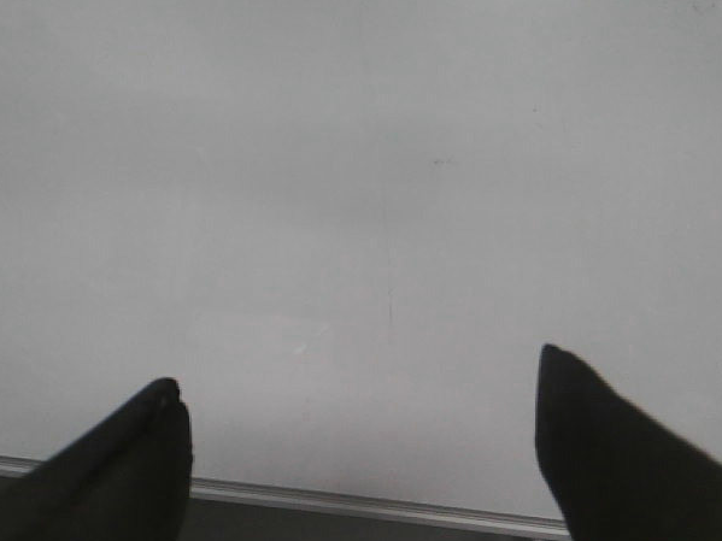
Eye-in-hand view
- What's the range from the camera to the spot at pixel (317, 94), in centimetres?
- About 31.6 centimetres.
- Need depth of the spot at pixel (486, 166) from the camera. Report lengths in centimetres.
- It's about 31.9 centimetres away.
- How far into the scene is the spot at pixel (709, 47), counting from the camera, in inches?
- The camera is 12.1 inches from the spot at pixel (709, 47).
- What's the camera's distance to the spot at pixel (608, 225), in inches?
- Maybe 12.6 inches.
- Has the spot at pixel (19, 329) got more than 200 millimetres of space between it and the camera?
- yep
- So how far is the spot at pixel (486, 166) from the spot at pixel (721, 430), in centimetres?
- Straight line: 21.1 centimetres.
